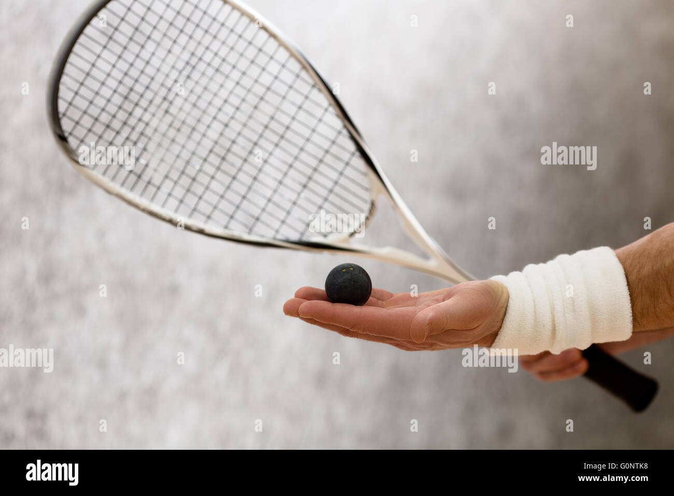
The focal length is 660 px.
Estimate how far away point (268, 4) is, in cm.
87.1
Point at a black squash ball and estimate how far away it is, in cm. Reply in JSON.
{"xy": [348, 285], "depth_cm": 53.0}
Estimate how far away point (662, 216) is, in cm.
94.6
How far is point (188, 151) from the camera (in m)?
0.85
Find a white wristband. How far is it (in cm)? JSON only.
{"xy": [566, 304], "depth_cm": 55.0}
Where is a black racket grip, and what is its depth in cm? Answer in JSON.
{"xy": [619, 379], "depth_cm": 75.5}
